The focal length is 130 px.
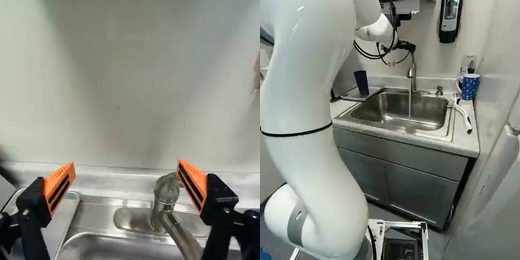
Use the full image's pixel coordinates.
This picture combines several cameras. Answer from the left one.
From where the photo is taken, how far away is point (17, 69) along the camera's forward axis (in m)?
0.241

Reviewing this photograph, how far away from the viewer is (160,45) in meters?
0.203

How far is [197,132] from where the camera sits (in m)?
0.296

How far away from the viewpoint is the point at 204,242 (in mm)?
317

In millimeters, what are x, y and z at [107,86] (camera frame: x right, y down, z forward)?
(-42, -82, 249)

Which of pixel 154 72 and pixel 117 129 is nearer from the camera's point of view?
pixel 154 72

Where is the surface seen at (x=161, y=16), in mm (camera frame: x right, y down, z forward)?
(43, -156, 183)

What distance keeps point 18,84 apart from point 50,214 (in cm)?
27.4

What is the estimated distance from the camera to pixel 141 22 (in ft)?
0.616

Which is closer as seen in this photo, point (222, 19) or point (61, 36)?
point (222, 19)

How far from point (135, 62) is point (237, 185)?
16.28 inches

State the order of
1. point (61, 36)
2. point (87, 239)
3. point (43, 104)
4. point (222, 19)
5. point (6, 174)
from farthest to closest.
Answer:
point (6, 174)
point (87, 239)
point (43, 104)
point (61, 36)
point (222, 19)

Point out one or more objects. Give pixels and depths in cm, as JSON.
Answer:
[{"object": "tray", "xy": [69, 211], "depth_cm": 38.0}, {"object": "faucet", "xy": [166, 196], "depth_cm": 24.6}]

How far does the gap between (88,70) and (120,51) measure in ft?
0.212

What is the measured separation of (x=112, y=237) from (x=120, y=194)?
0.119 metres

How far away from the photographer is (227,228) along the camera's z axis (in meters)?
0.091

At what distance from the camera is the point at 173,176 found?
0.229 meters

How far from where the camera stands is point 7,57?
22.9cm
